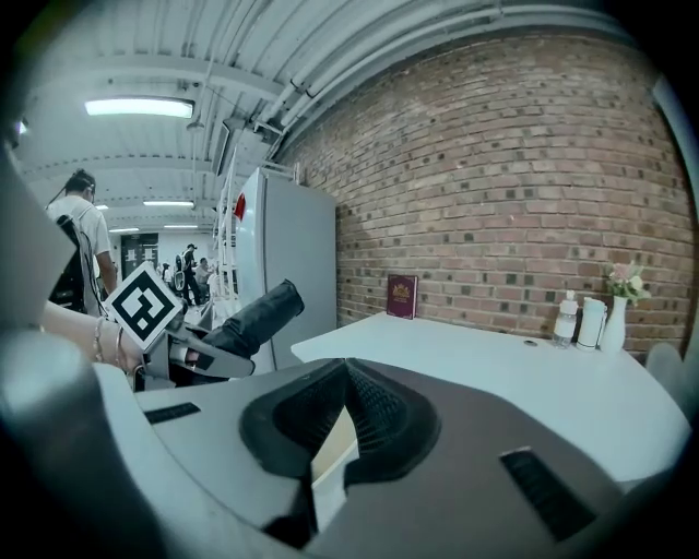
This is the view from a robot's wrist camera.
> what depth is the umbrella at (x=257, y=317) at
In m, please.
I'd estimate 0.219 m.
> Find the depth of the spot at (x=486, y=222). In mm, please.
It's 565 mm away.
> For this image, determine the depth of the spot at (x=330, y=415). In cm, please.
Roughly 8.6 cm.
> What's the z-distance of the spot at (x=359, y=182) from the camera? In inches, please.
Depth: 40.4 in.
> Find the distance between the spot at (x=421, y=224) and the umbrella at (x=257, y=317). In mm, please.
approx 827 mm
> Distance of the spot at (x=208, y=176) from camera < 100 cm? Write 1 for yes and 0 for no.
0
